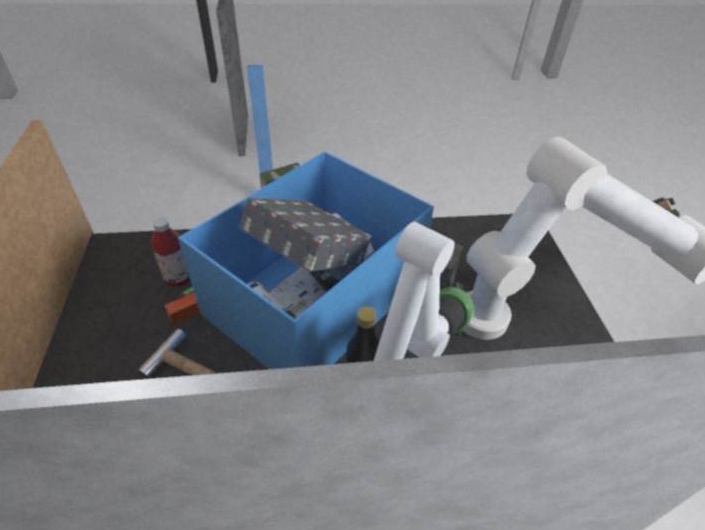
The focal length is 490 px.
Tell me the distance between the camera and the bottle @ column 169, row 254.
about 104.2 centimeters
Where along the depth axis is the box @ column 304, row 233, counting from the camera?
about 84.6 centimeters
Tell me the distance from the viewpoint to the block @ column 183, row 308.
about 102.4 centimeters
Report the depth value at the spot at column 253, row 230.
about 91.0 centimeters
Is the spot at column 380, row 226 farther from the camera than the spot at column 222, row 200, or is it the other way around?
the spot at column 222, row 200
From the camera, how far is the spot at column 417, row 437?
about 56.1 centimeters
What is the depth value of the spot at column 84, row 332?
about 101.4 centimeters
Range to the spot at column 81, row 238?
about 117.0 centimeters
